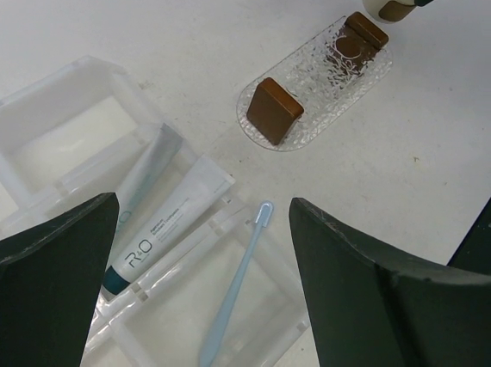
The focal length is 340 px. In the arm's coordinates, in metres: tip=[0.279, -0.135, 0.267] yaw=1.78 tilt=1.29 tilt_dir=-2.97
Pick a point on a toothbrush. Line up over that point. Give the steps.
Toothbrush: pixel (235, 289)
Where the gripper would land: (189, 258)
Gap right in the image: about 0.050 m
Gap up in the image: about -0.024 m
Image right, in the arm's axes = (cos(yaw), sin(yaw)) = (cos(1.78), sin(1.78)) = (-0.208, 0.978)
Image up, in the arm's axes = (-sin(yaw), cos(yaw)) = (-0.978, -0.208)
Move = gap right * image right + gap up * image up = 0.050 * (-0.208, 0.978) + (-0.024) * (-0.978, -0.208) = (0.013, 0.054) m
Goal = tip + move = (0.279, -0.135) + (0.013, 0.054) = (0.292, -0.081) m
Distance to move = sqrt(0.013^2 + 0.054^2) = 0.056 m
Lined up to begin with (within 0.02 m)? 0.056 >= 0.02, so no
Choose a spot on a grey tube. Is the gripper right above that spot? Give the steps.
Grey tube: pixel (151, 169)
Where the gripper would land: (189, 258)
Gap right in the image: about -0.043 m
Gap up in the image: about 0.091 m
Image right, in the arm's axes = (cos(yaw), sin(yaw)) = (cos(1.78), sin(1.78)) = (-0.208, 0.978)
Image up, in the arm's axes = (-sin(yaw), cos(yaw)) = (-0.978, -0.208)
Move = gap right * image right + gap up * image up = -0.043 * (-0.208, 0.978) + 0.091 * (-0.978, -0.208) = (-0.080, -0.061) m
Goal = tip + move = (0.279, -0.135) + (-0.080, -0.061) = (0.199, -0.196) m
Distance to move = sqrt((-0.080)^2 + (-0.061)^2) = 0.101 m
Lined up (within 0.02 m)? 0.101 >= 0.02, so no
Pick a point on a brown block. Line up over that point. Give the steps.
Brown block: pixel (276, 108)
Where the gripper would land: (189, 258)
Gap right in the image: about 0.093 m
Gap up in the image: about 0.169 m
Image right, in the arm's axes = (cos(yaw), sin(yaw)) = (cos(1.78), sin(1.78)) = (-0.208, 0.978)
Image up, in the arm's axes = (-sin(yaw), cos(yaw)) = (-0.978, -0.208)
Move = gap right * image right + gap up * image up = 0.093 * (-0.208, 0.978) + 0.169 * (-0.978, -0.208) = (-0.185, 0.056) m
Goal = tip + move = (0.279, -0.135) + (-0.185, 0.056) = (0.094, -0.079) m
Distance to move = sqrt((-0.185)^2 + 0.056^2) = 0.193 m
Lined up to begin with (within 0.02 m)? 0.193 >= 0.02, so no
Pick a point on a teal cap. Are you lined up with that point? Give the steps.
Teal cap: pixel (116, 279)
Where the gripper would land: (189, 258)
Gap right in the image: about -0.070 m
Gap up in the image: about -0.018 m
Image right, in the arm's axes = (cos(yaw), sin(yaw)) = (cos(1.78), sin(1.78)) = (-0.208, 0.978)
Image up, in the arm's axes = (-sin(yaw), cos(yaw)) = (-0.978, -0.208)
Move = gap right * image right + gap up * image up = -0.070 * (-0.208, 0.978) + (-0.018) * (-0.978, -0.208) = (0.032, -0.065) m
Goal = tip + move = (0.279, -0.135) + (0.032, -0.065) = (0.311, -0.200) m
Distance to move = sqrt(0.032^2 + (-0.065)^2) = 0.072 m
Lined up (within 0.02 m)? 0.072 >= 0.02, so no
